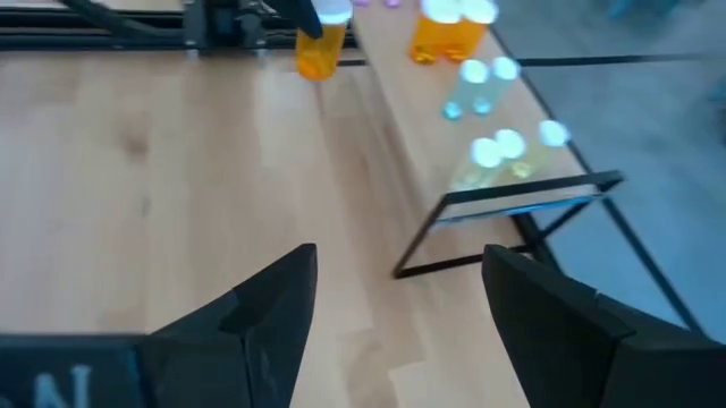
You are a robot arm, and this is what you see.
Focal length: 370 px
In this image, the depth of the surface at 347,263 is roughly 0.46 meters.
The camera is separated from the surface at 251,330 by 0.06 meters.
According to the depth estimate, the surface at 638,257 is 1.65 meters from the camera.
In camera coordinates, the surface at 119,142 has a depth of 0.48 meters.
